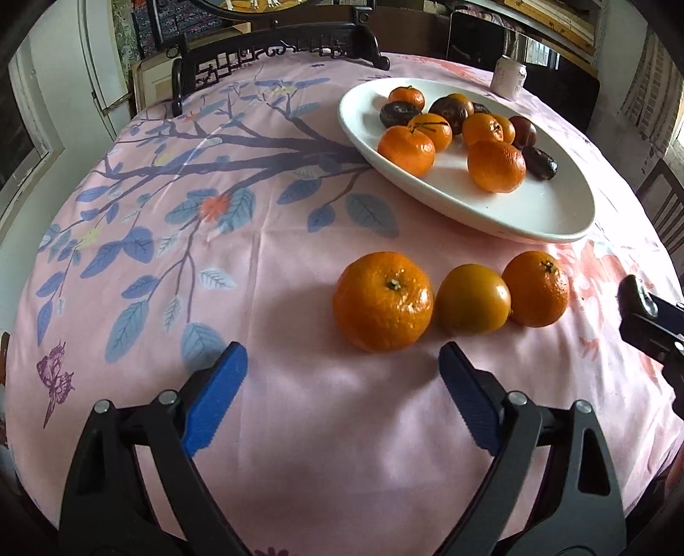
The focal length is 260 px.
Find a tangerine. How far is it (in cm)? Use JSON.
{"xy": [383, 300], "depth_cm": 10.0}
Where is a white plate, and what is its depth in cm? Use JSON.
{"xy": [556, 211], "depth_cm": 17.0}
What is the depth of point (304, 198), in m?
0.173
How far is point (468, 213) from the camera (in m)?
0.126
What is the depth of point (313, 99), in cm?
26.8
